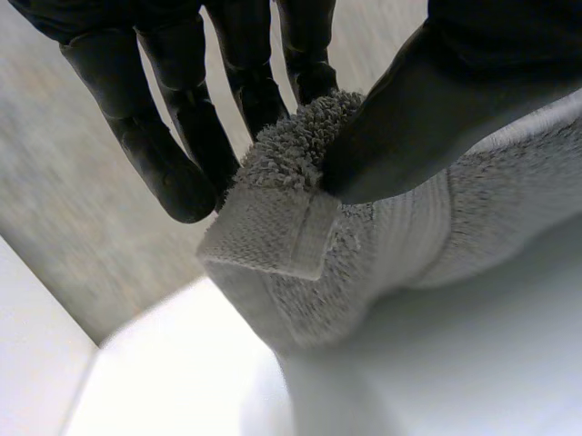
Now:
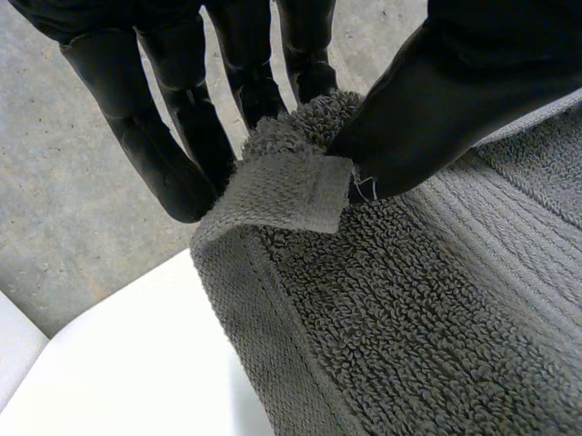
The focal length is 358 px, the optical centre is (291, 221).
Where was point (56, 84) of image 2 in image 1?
[111, 152]
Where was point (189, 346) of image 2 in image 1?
[217, 347]
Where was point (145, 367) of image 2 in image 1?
[186, 363]
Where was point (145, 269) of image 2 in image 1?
[173, 291]
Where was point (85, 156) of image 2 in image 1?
[130, 204]
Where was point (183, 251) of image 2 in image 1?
[202, 276]
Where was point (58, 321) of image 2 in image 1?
[104, 332]
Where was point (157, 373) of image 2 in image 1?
[196, 366]
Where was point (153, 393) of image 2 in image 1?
[195, 379]
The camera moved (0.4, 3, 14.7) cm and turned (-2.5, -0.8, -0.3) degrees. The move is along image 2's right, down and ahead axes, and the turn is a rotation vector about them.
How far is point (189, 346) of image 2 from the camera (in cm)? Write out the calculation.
Same point in image 1: (217, 347)
Lens distortion: small
With the camera's turn undone = (217, 347) rotated by (2.5, 0.8, 0.3) degrees = (223, 329)
Parallax in x = 223 - 189 = 34 px
Pixels from centre = 223 - 291 = -68 px
Depth = (focal length * move right - pixels from centre * move ahead) / parallax = (358 * 0.4 - (-68) * 14.7) / 34 = (143.2 - (-999.6)) / 34 = 1142.8 / 34 = 33.6 cm
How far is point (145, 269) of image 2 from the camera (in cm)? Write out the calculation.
Same point in image 1: (173, 291)
Lens distortion: small
With the camera's turn undone = (173, 291) rotated by (2.5, 0.8, 0.3) degrees = (179, 274)
Parallax in x = 179 - 145 = 34 px
Pixels from centre = 179 - 291 = -112 px
Depth = (focal length * move right - pixels from centre * move ahead) / parallax = (358 * 0.4 - (-112) * 14.7) / 34 = (143.2 - (-1646.4)) / 34 = 1789.6 / 34 = 52.6 cm
